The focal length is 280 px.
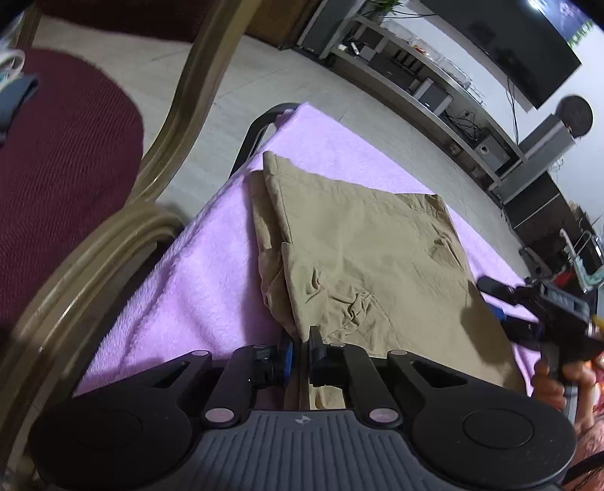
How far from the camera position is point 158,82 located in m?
0.88

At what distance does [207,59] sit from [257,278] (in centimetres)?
16.6

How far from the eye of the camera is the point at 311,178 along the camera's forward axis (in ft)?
0.74

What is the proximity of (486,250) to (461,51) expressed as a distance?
2.05m

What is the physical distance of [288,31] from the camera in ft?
4.72

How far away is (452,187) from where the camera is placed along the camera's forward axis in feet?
5.18

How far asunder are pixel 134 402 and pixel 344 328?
12.6 centimetres

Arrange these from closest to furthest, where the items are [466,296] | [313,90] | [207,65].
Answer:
[207,65]
[466,296]
[313,90]

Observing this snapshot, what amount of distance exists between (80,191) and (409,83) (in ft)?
7.16

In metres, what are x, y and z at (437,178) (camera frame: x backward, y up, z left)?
(-1.523, 0.528, -0.817)

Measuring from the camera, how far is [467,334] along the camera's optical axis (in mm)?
238

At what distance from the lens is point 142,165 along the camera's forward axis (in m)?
0.18

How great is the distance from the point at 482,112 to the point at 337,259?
217.7 cm

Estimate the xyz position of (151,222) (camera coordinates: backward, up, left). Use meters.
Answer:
(-0.173, 0.029, 0.104)

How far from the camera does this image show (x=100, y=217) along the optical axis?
0.15 metres

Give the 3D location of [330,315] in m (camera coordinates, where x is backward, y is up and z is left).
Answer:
(-0.166, -0.030, -0.016)

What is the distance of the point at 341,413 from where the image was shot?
0.211ft

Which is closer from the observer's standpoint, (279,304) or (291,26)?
(279,304)

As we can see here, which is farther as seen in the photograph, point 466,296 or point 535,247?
point 535,247

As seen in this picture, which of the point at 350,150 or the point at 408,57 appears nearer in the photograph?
the point at 350,150

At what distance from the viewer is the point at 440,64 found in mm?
1491

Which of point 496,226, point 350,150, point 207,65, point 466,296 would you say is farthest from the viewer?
point 496,226

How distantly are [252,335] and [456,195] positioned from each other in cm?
178.3
